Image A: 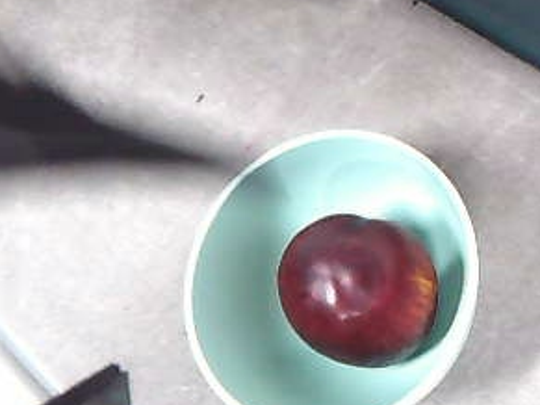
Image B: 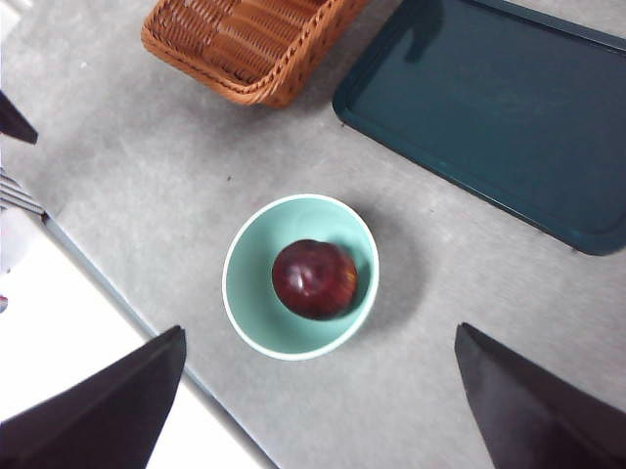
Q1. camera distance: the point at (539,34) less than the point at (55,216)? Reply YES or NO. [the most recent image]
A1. YES

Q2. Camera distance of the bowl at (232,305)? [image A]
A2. Looks like 351 mm.

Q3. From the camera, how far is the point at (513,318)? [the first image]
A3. The point at (513,318) sits about 337 mm away.

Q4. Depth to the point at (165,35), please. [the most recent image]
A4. I'd estimate 461 mm.

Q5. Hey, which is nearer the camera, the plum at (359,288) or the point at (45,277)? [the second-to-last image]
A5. Pretty sure it's the plum at (359,288).

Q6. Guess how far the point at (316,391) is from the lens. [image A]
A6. Maybe 336 mm.

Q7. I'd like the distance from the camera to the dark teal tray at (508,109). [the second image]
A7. About 354 mm from the camera.

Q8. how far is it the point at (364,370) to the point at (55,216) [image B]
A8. Around 383 mm, point to point.

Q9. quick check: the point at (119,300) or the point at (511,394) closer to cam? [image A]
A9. I'd say the point at (511,394).

